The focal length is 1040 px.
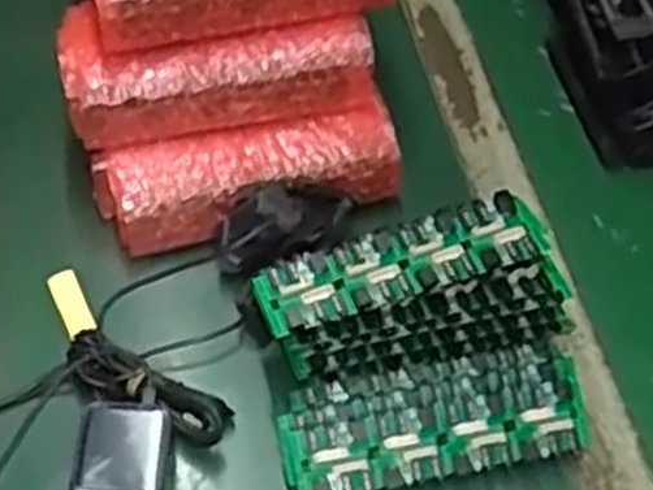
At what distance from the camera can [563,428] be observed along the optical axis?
650mm

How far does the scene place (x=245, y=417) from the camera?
69.0 cm

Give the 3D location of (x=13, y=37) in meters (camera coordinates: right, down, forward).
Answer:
(-0.270, -0.180, 0.873)

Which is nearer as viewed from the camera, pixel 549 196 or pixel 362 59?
pixel 362 59

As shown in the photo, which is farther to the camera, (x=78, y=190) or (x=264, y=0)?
(x=78, y=190)

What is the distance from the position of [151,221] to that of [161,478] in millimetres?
188

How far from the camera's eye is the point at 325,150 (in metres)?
0.727

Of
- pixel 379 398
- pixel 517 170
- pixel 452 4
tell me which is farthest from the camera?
pixel 452 4

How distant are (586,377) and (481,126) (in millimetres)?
222

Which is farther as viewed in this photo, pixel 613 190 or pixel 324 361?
pixel 613 190

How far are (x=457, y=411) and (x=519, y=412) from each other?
3.9 cm

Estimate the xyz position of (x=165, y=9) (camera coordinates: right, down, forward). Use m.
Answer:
(-0.102, -0.150, 0.652)

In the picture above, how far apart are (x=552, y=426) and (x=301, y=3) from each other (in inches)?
12.37

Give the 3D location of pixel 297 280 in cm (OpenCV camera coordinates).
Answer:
(-1.8, 2.1, 62.4)

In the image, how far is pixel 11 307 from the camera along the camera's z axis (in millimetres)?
922

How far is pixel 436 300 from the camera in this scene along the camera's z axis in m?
0.657

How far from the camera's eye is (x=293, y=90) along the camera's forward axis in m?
0.703

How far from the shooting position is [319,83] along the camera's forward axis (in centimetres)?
70.6

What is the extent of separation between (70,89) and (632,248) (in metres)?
0.419

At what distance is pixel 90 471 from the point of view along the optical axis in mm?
582

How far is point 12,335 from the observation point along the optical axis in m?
0.922

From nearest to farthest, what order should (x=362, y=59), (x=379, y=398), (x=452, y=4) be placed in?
(x=379, y=398) → (x=362, y=59) → (x=452, y=4)

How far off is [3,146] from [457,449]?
0.497 metres
